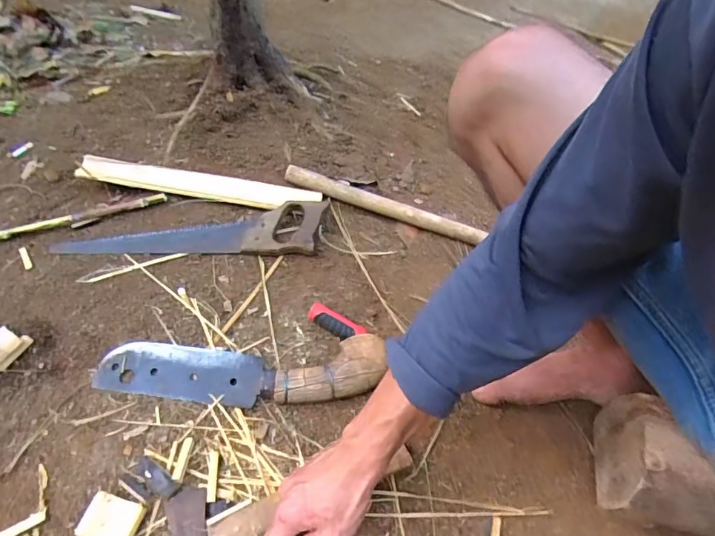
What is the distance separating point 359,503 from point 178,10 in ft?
5.321

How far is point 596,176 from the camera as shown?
307 mm

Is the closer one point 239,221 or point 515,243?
point 515,243

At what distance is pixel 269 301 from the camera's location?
26.53 inches

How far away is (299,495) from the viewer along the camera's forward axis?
1.420ft

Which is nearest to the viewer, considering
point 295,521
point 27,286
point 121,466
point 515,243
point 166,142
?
point 515,243

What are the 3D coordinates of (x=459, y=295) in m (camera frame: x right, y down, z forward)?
(0.086, 0.024, 0.403)

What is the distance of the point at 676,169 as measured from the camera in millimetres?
262

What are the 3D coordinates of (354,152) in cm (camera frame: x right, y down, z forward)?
(-0.7, -22.4, 90.9)

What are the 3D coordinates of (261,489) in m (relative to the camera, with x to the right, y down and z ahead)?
(-0.111, 0.256, 0.531)

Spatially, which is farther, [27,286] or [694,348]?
[27,286]

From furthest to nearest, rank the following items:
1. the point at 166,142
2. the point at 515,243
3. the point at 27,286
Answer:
the point at 166,142, the point at 27,286, the point at 515,243

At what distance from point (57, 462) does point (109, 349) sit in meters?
0.147

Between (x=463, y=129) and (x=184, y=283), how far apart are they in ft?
1.475

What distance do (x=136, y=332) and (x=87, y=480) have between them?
0.195 metres

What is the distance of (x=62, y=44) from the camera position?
1.199m

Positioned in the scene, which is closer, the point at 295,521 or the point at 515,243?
the point at 515,243

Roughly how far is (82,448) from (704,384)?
25.56 inches

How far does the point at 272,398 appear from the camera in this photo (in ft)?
1.943

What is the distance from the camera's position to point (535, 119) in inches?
16.65

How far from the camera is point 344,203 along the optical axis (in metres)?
0.815

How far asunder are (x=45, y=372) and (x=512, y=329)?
578 millimetres

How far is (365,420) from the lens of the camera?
0.440 metres
